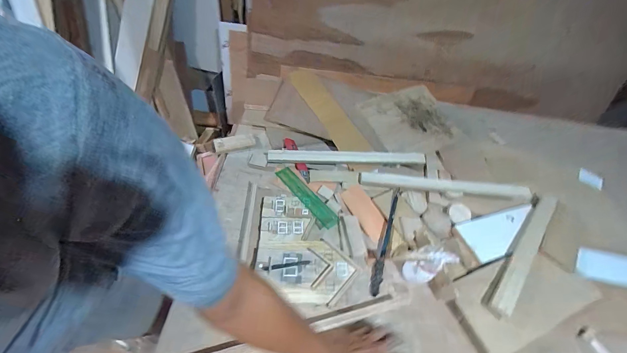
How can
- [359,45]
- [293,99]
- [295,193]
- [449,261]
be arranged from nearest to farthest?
[449,261]
[295,193]
[293,99]
[359,45]

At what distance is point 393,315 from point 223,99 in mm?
1805

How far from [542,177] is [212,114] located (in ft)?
6.582

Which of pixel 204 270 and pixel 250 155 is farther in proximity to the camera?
pixel 250 155

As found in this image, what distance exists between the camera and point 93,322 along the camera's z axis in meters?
0.498

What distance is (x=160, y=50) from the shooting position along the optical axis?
1.669m

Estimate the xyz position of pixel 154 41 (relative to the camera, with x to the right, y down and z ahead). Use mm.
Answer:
(-1024, -870, 1697)

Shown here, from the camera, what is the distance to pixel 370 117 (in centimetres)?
90.7

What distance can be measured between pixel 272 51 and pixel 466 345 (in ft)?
4.895

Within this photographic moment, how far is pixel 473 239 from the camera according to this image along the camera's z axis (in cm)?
71.7

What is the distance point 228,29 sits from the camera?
5.248 ft

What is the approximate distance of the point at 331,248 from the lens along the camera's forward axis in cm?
65.6

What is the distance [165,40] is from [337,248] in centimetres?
181.3

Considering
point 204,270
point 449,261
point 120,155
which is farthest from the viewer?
point 449,261

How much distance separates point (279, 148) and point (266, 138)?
76 millimetres

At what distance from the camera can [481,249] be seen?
70.0cm

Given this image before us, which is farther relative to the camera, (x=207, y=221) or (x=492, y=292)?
(x=492, y=292)

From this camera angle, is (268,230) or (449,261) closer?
(449,261)

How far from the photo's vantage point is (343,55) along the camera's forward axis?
1742mm

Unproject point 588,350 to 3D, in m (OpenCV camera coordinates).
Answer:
(0.624, 0.394, 0.599)

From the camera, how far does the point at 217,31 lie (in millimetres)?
1670

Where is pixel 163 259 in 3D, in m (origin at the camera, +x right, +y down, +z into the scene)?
(-0.135, 0.074, 0.237)

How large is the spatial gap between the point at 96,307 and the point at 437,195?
871 mm
